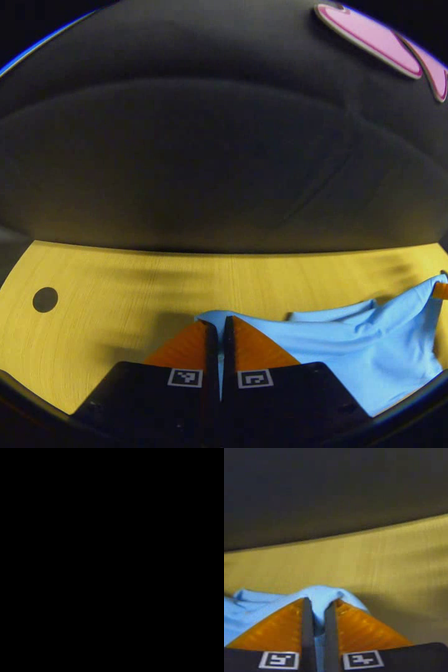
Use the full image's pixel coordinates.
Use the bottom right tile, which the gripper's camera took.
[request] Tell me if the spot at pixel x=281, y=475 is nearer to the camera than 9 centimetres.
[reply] no
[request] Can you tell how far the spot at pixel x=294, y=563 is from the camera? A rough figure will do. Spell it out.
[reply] thirty-four centimetres
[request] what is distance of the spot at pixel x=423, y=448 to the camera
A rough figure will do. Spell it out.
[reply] seventeen centimetres
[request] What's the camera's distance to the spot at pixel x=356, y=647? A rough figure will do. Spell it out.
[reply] nine centimetres
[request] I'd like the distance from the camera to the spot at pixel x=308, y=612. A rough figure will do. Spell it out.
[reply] thirteen centimetres
